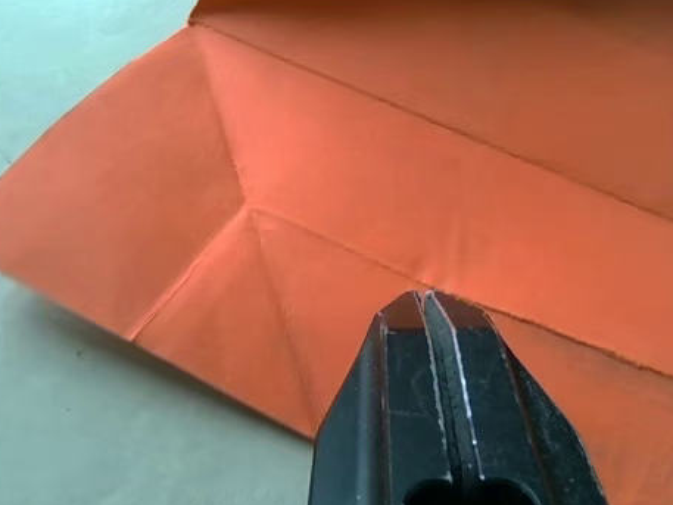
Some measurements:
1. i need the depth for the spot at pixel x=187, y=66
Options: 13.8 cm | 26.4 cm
13.8 cm
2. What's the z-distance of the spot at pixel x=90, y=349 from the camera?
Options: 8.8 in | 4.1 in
4.1 in
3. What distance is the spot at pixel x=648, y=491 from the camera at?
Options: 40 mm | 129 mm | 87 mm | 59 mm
87 mm
